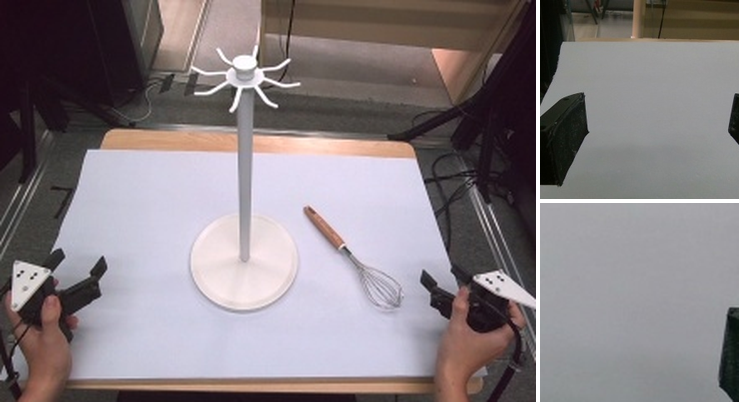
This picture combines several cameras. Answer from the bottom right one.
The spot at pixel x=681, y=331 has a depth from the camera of 185 mm.
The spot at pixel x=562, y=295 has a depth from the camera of 201 mm.
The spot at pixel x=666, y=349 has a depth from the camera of 176 mm.
